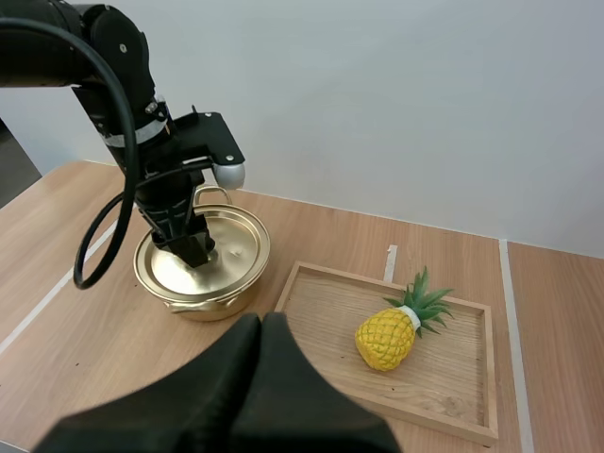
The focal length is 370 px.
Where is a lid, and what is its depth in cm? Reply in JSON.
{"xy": [238, 261], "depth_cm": 45.5}
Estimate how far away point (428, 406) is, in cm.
39.0
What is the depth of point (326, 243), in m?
0.572
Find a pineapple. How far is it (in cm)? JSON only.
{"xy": [384, 339], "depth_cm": 38.6}
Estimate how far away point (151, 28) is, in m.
0.490
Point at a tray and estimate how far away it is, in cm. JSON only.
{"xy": [441, 389], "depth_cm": 40.3}
